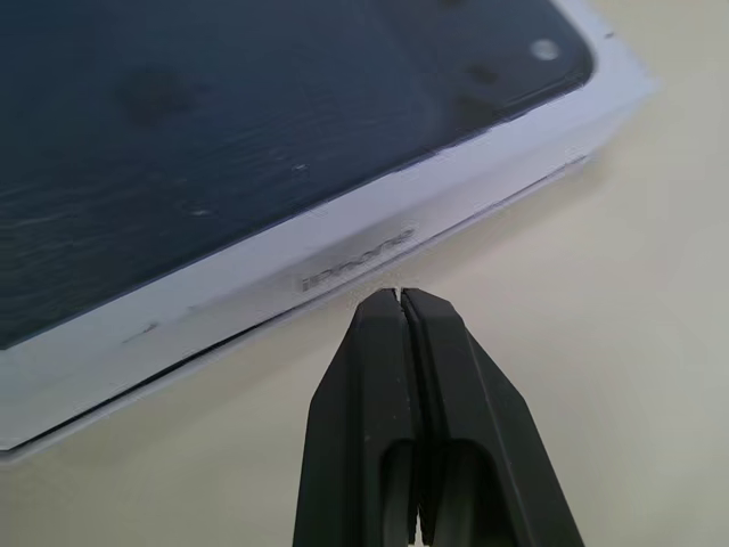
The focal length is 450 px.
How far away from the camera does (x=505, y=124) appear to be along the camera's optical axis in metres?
0.11

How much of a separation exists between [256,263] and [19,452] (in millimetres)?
66

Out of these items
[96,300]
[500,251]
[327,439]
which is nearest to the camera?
[327,439]

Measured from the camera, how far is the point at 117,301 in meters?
0.09

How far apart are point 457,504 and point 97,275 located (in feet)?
0.25

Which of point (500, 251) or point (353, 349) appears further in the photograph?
point (500, 251)

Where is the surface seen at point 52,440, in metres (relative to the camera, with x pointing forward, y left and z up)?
(0.097, 0.067, -0.037)

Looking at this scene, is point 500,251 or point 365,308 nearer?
point 365,308

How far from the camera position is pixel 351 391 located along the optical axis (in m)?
0.07

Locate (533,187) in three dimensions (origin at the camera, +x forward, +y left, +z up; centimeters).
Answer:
(13.8, -5.4, 2.6)

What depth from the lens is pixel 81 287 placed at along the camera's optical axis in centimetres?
8.5

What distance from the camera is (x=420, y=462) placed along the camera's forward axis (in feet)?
0.20

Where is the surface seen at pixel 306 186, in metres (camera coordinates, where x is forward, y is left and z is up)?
(0.097, 0.011, 0.019)

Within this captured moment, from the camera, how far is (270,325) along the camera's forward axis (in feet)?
0.36

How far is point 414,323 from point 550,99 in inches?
3.15

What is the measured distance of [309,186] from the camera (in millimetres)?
97

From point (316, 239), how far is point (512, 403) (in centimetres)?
5.1

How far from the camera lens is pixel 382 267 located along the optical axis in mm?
119

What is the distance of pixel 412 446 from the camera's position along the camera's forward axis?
5.9 centimetres

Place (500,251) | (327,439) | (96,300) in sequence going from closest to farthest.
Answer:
(327,439), (96,300), (500,251)

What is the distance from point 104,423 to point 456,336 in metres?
0.08

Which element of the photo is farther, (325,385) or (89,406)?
(89,406)

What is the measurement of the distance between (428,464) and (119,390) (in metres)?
0.07
